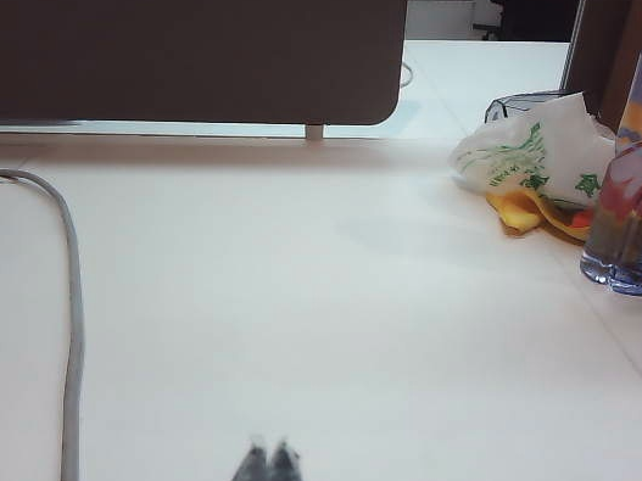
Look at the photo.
shallower of pixel [26, 415] and pixel [27, 59]: Pixel [26, 415]
distance from camera to pixel [576, 239]: 0.480 meters
nearest pick (pixel [190, 408], pixel [81, 480]): Pixel [81, 480]
true distance pixel [81, 480] to pixel [610, 454]: 0.263 meters
farther object (pixel [255, 261] | pixel [610, 454]): Pixel [255, 261]
distance pixel [26, 415] to pixel [255, 261]: 0.194 meters
spatial distance pixel [27, 59] to pixel [190, 408]: 0.509 meters
